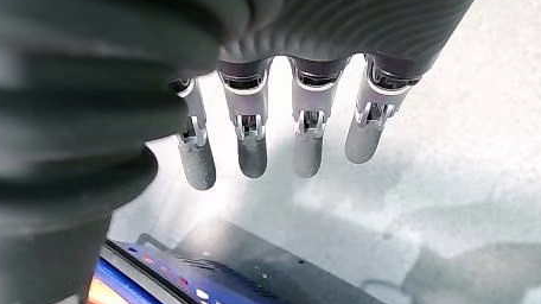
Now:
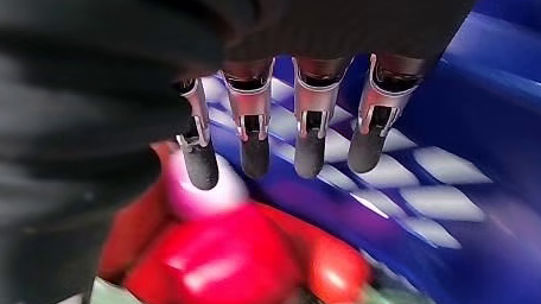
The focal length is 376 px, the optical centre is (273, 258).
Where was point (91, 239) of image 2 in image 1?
on the gripper
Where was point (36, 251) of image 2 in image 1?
on the gripper
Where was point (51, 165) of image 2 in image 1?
on the gripper
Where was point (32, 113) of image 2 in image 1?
on the gripper
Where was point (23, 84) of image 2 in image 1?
on the gripper
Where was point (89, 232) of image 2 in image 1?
on the gripper
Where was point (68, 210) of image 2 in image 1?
on the gripper
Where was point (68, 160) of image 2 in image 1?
on the gripper
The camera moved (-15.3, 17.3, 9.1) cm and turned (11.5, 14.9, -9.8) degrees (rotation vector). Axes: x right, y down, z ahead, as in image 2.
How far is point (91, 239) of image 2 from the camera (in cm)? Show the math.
Same point in image 1: it moves with the camera, so can't triangulate
Estimated depth ≈ 6.1 cm
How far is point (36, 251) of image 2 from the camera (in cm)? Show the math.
Same point in image 1: it moves with the camera, so can't triangulate
Estimated depth ≈ 5.5 cm
